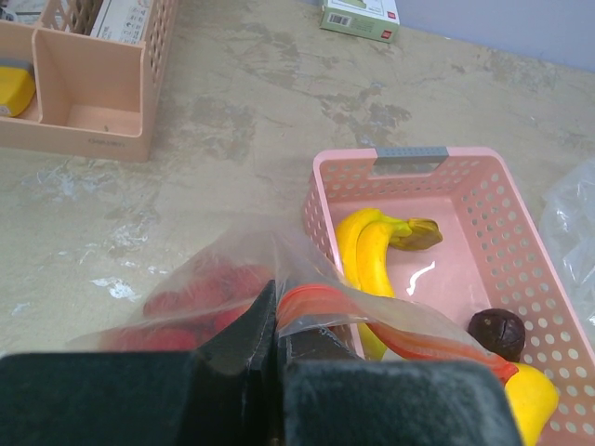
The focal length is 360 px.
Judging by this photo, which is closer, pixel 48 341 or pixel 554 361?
pixel 48 341

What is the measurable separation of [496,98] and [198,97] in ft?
1.441

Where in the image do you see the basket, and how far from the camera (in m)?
(409, 158), 0.344 m

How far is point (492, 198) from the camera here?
385mm

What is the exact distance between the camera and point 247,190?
0.379 meters

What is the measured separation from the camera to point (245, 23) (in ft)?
1.577

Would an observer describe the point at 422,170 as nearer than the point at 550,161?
Yes

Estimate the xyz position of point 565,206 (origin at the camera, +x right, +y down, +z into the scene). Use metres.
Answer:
(0.356, -0.026, 0.483)

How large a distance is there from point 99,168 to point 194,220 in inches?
4.15

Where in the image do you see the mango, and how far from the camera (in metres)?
(530, 400), 0.295 metres

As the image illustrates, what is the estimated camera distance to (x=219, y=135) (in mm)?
398

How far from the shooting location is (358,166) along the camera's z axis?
0.335 meters

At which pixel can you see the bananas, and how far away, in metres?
(367, 246), 0.314 metres

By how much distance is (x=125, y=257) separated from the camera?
0.321 metres

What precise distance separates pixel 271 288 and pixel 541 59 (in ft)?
2.377

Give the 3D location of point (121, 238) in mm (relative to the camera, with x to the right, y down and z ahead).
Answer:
(-165, 11, 327)

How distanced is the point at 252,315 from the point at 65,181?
31.9 cm

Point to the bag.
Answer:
(214, 288)

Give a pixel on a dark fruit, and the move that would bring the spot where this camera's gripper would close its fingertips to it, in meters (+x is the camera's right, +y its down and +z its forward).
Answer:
(495, 330), offset (0.191, 0.074, 0.190)

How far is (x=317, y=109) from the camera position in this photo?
1.471ft

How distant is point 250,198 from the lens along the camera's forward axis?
375 millimetres

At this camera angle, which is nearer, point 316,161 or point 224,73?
point 316,161
